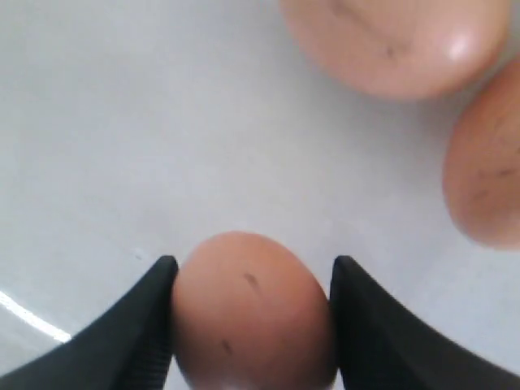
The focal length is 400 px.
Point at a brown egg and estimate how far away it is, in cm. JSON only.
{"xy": [253, 321], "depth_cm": 8.3}
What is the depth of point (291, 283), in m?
0.090
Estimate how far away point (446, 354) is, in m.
0.071
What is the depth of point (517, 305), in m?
0.150
